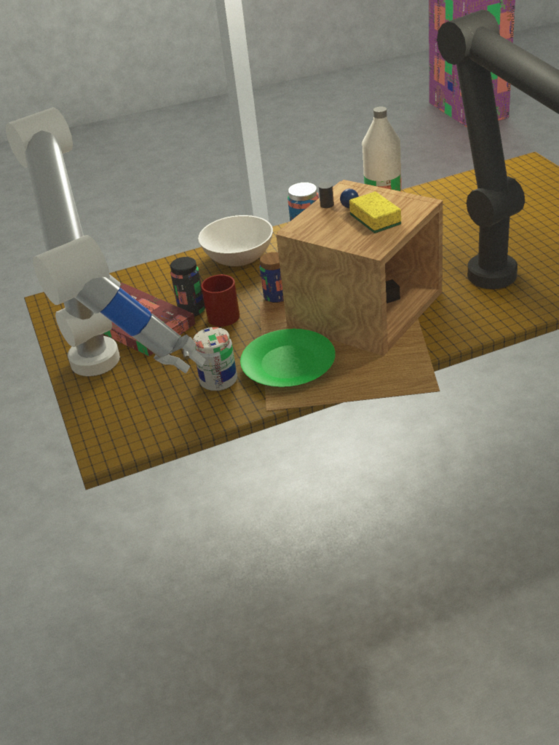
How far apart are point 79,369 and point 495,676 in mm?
1124

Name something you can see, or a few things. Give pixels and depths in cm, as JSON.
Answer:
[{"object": "plate", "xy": [287, 357], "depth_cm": 187.3}, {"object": "bowl", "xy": [236, 239], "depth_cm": 225.8}]

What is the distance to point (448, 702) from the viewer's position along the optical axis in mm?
1971

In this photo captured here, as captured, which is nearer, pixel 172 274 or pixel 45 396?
pixel 172 274

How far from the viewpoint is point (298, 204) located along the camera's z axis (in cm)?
217.4

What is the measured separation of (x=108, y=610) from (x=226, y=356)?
853mm

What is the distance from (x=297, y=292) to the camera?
1892mm

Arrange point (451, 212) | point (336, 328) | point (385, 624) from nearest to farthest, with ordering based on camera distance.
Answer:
point (336, 328) < point (385, 624) < point (451, 212)

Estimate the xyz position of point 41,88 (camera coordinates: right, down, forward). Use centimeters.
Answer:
(-120.4, -144.0, 462.1)

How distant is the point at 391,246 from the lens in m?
1.748

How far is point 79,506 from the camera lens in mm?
2560

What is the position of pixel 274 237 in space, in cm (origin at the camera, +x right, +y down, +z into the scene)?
(-1.2, -33.7, 228.0)

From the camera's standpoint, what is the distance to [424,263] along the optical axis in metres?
1.969

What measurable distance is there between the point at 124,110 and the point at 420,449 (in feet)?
9.819

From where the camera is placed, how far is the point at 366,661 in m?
2.072

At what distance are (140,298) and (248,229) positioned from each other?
1.167 feet

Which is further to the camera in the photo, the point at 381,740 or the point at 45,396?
the point at 45,396

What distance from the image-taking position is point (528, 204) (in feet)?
7.484
